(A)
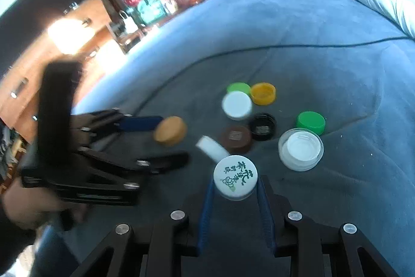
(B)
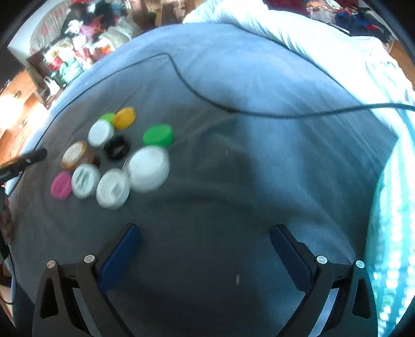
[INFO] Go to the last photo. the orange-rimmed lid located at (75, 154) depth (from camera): 14.0 cm.
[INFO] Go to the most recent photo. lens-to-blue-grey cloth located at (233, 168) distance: 12.7 cm.
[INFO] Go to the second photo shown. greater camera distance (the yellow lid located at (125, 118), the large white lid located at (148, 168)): The yellow lid.
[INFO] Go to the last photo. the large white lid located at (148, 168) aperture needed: 3.6 cm.
